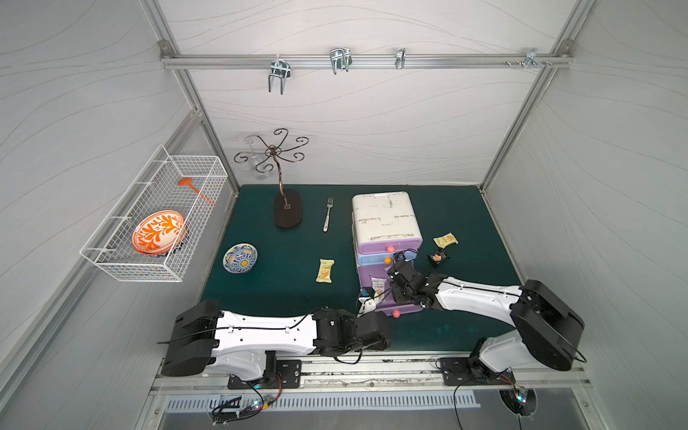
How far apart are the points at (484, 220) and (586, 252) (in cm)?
42.0
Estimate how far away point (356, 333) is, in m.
0.539
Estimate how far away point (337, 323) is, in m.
0.546
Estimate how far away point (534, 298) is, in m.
0.495
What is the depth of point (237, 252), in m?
0.967
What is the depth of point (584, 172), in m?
0.752
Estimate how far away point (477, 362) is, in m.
0.658
